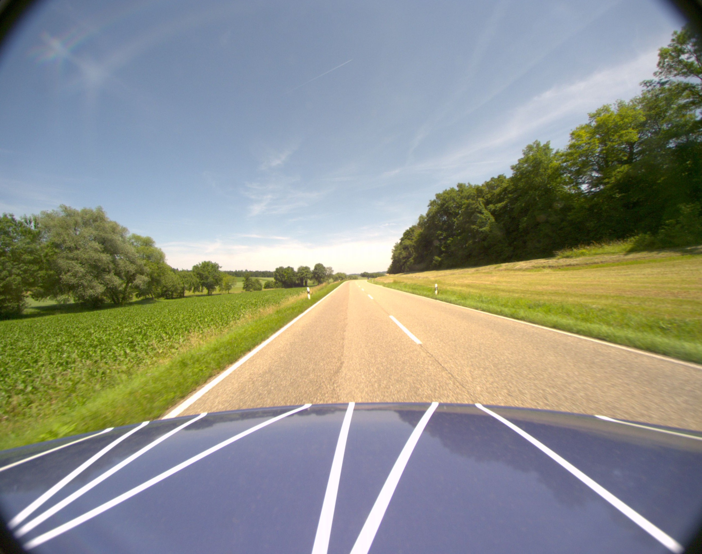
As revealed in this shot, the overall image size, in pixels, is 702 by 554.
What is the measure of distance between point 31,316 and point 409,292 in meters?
68.2

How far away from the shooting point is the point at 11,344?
50.2ft

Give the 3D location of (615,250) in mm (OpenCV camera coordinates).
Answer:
(21871, -2416, 20502)

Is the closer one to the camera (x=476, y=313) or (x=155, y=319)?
(x=476, y=313)

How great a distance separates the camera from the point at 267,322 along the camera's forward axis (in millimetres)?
9548

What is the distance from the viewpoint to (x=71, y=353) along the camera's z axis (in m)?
11.0

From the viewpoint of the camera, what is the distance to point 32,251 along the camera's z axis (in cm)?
4193

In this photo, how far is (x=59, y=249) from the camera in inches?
1972

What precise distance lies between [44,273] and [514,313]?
223ft

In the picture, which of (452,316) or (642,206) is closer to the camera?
(452,316)

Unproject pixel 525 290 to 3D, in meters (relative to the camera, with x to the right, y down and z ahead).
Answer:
(9.92, 0.61, 14.11)

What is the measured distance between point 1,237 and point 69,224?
12640 millimetres

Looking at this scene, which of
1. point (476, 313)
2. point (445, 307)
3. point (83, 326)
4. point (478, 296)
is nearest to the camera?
point (476, 313)

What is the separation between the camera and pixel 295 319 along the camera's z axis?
993 centimetres

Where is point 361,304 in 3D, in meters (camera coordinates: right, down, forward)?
(0.55, 1.46, 14.41)

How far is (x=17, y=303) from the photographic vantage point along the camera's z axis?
4029 cm

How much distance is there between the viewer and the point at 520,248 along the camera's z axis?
41.6 meters

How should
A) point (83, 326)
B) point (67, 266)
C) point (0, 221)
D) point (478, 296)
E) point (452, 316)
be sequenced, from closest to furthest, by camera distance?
point (452, 316), point (478, 296), point (83, 326), point (0, 221), point (67, 266)

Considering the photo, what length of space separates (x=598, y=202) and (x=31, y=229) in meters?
86.2

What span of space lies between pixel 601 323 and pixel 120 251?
85.1 meters

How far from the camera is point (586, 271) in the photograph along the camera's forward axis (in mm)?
18131

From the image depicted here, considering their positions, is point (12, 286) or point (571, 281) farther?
point (12, 286)

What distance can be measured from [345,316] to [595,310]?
28.1 ft
